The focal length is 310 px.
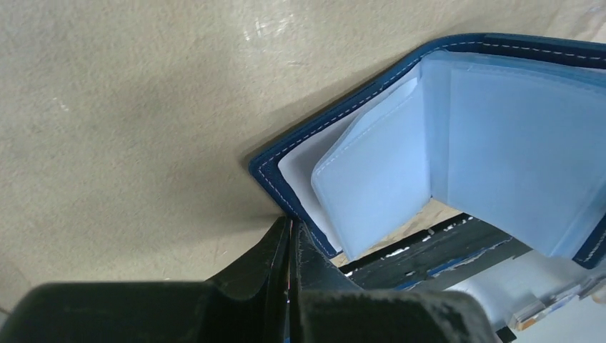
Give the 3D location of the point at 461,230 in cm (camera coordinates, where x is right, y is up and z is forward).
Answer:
(11.7, -4.3, 23.3)

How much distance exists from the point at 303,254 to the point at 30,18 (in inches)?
3.59

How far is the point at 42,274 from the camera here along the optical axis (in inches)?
4.65

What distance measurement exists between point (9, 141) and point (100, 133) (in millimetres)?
22

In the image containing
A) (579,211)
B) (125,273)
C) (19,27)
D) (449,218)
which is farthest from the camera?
(449,218)

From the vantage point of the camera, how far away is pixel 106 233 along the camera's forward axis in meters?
0.12

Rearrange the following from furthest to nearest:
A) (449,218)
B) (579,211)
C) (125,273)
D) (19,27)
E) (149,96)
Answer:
(449,218) → (125,273) → (579,211) → (149,96) → (19,27)

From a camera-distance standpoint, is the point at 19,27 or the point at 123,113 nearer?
the point at 19,27

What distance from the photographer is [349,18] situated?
0.321 ft

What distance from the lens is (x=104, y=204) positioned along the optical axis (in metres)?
0.11

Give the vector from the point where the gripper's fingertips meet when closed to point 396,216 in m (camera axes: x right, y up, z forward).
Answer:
(0.056, 0.001, 0.021)

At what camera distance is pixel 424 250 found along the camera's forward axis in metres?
0.23

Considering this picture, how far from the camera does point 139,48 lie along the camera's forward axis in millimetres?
82

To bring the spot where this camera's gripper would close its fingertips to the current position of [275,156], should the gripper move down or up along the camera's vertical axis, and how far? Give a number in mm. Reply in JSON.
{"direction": "up", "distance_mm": 31}

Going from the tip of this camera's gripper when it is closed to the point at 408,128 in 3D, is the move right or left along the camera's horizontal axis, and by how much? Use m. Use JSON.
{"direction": "right", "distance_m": 0.052}

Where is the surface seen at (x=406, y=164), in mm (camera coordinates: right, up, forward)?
(47, 5, 147)

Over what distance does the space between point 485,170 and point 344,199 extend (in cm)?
6.2

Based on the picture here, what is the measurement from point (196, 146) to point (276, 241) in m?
0.04

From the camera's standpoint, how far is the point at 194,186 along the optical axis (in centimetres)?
11.8

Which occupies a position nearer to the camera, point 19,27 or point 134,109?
point 19,27

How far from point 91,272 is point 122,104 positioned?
81 millimetres

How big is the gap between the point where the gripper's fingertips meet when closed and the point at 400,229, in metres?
0.09

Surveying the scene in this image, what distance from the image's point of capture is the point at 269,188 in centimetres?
12.7

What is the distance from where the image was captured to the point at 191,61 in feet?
0.29

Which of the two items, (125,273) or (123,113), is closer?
(123,113)

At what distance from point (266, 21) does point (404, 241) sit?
17.6cm

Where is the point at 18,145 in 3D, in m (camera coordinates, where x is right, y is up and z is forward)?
(-0.082, 0.008, 0.086)
